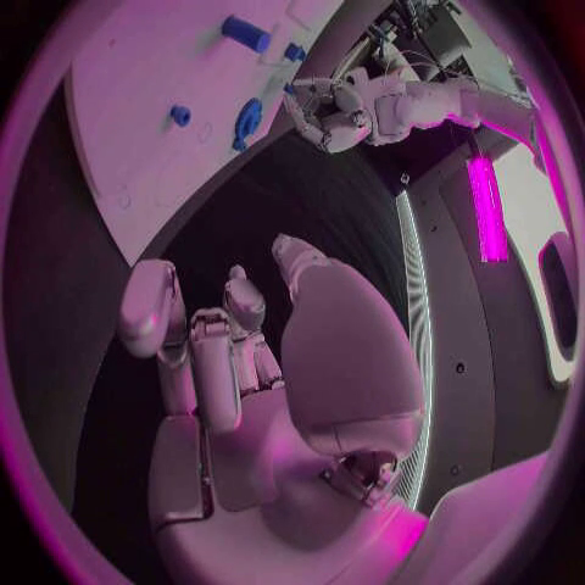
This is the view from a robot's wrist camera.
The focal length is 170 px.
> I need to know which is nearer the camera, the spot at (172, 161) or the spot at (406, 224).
the spot at (172, 161)
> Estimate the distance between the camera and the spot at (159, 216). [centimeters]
17.2cm
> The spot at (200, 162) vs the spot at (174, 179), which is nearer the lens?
the spot at (174, 179)
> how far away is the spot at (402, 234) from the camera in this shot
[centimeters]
233.5cm
